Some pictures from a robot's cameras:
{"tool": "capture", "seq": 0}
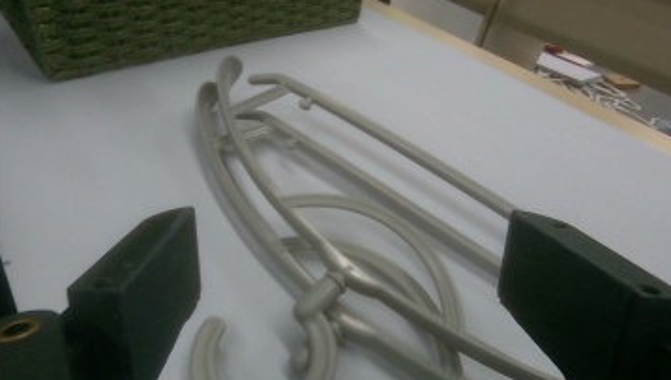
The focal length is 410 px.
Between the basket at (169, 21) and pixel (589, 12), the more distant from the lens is pixel (589, 12).
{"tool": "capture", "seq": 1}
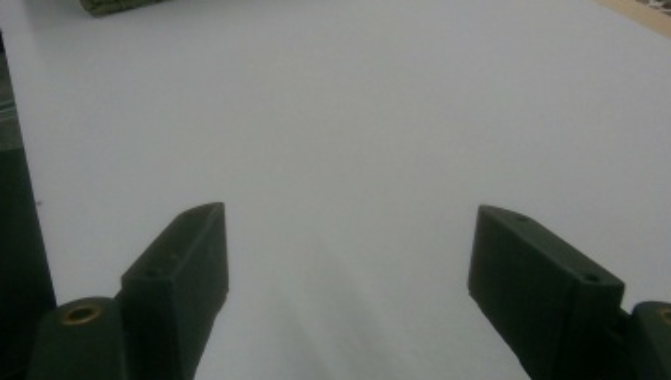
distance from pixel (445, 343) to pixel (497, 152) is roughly 0.136 m
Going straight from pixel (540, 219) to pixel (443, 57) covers 0.163 m.
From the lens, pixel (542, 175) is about 0.259 m away.
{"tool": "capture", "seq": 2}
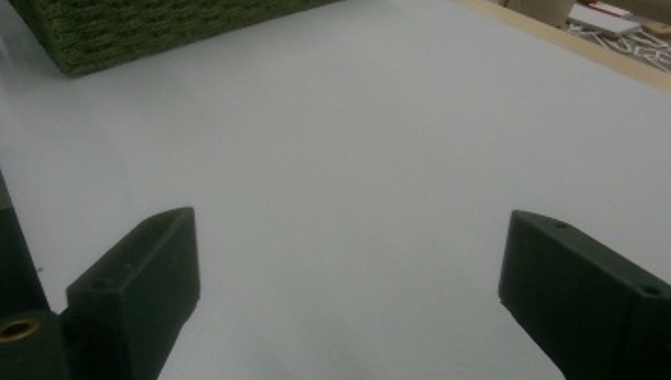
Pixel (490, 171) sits 0.297 m from the camera.
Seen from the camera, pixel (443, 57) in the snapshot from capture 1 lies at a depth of 0.336 m.
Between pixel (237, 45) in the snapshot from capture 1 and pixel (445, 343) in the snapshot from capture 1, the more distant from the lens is pixel (237, 45) in the snapshot from capture 1.
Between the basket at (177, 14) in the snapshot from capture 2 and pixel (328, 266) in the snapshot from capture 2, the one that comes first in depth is pixel (328, 266) in the snapshot from capture 2.
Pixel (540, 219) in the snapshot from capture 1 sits 0.235 m from the camera.
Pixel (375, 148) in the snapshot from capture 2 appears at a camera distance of 0.306 m.
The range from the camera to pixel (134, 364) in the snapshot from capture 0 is 0.064 m.
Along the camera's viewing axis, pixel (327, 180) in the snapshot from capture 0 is 0.298 m out.
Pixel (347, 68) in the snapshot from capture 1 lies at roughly 0.317 m from the camera.
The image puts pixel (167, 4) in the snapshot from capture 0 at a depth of 0.375 m.
